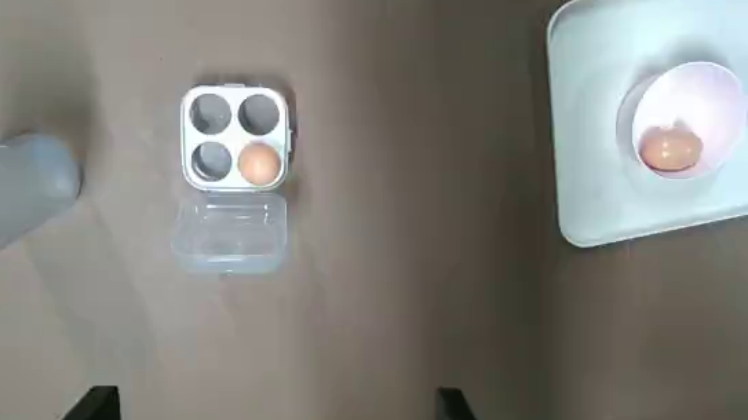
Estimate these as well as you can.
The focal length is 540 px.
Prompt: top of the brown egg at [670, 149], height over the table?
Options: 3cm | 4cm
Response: 4cm

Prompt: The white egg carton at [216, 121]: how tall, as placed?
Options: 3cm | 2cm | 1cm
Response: 3cm

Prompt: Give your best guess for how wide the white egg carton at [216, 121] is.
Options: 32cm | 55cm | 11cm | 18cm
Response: 11cm

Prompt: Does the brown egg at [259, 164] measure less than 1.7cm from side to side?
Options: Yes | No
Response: No

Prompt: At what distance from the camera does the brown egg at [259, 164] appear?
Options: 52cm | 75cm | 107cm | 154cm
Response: 52cm

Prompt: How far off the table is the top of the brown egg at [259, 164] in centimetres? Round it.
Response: 4cm

